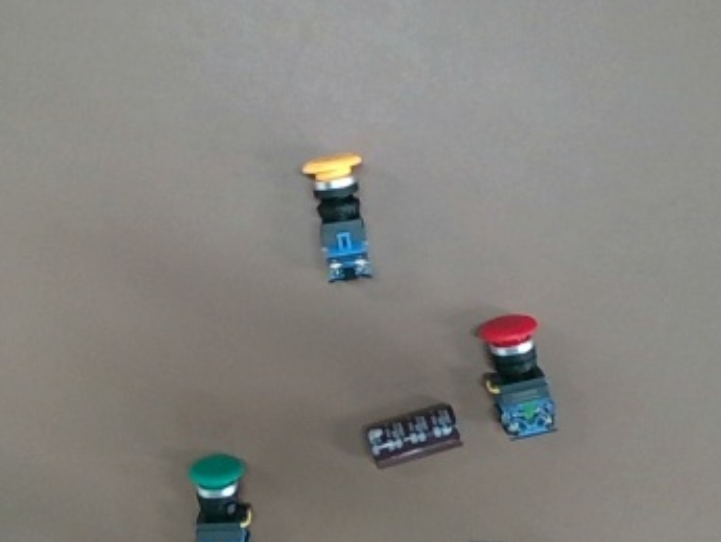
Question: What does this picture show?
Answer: Three push-button switches with yellow-orange, red and green mushroom caps and a dark cylindrical component with pale markings lie on a plain brownish-grey surface.

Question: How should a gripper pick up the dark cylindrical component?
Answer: Grip it gently across its sides.

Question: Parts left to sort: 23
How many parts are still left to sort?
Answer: 23 parts

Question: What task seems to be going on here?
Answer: It looks like electrical parts are laid out to be picked up or sorted.

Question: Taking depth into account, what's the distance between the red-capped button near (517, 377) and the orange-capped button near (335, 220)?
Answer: 162 mm

